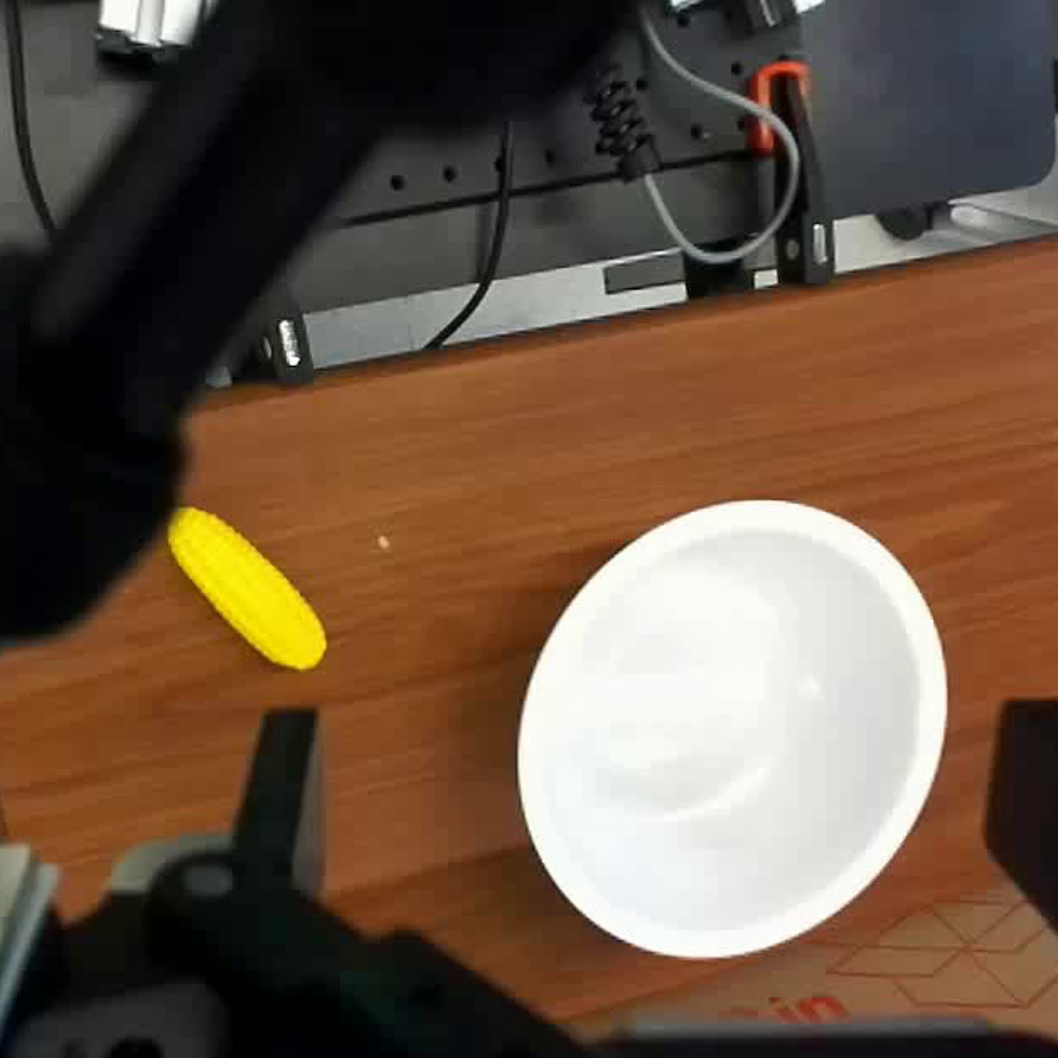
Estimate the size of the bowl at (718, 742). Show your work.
Physical span ≈ 21.1 cm
Edges: (626, 942), (838, 517)
Span in pixels = √((838 - 626)² + (942 - 517)²) = 475 px
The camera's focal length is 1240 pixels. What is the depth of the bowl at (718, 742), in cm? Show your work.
Depth = focal length × physical span / span in pixels = 1240 × 21.1 / 475 = 55.1 cm
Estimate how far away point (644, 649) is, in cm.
58.7
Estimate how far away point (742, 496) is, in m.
0.61
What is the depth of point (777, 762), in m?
0.60
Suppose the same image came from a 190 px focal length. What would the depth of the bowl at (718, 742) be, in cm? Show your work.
Depth = focal length × physical span / span in pixels = 190 × 21.1 / 475 = 8.4 cm
